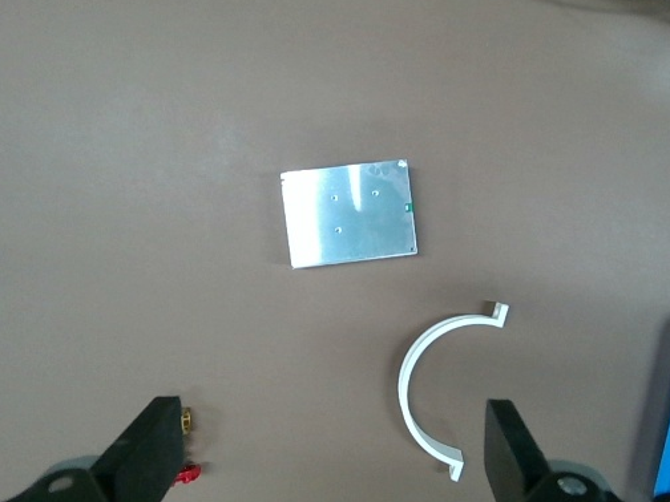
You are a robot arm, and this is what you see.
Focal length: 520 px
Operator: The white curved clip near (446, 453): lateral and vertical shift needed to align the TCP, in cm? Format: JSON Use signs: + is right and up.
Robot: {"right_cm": 9.7, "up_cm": -21.3}
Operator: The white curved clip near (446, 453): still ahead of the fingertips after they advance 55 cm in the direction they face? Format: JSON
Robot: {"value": false}
